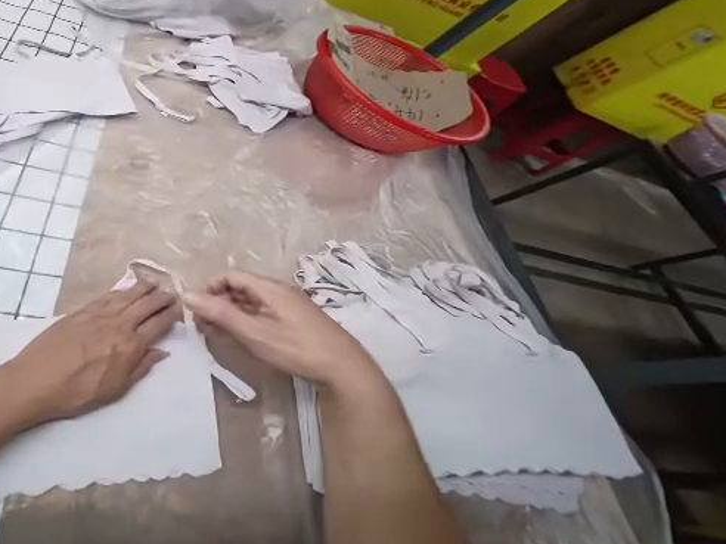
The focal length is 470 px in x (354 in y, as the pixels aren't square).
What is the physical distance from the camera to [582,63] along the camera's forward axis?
2.418 metres

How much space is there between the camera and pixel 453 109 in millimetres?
824

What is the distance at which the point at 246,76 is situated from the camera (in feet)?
1.951

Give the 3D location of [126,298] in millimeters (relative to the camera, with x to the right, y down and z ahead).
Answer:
(-185, 37, 364)

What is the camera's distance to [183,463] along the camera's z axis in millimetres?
372

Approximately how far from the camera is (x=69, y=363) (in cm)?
29.7

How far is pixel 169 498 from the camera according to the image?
36.0 cm

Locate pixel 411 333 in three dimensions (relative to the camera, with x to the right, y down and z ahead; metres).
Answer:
(0.033, 0.066, 0.482)

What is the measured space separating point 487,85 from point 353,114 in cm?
164.7

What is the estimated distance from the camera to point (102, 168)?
1.367ft

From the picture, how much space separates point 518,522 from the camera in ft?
1.899

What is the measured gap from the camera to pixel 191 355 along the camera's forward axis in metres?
0.401

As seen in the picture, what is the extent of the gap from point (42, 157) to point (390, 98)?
0.602 m

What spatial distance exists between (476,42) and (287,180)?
159.7 cm

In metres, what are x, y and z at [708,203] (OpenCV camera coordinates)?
(0.835, -0.275, 1.675)

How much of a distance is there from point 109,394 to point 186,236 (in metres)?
0.203

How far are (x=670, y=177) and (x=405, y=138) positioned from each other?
1212mm
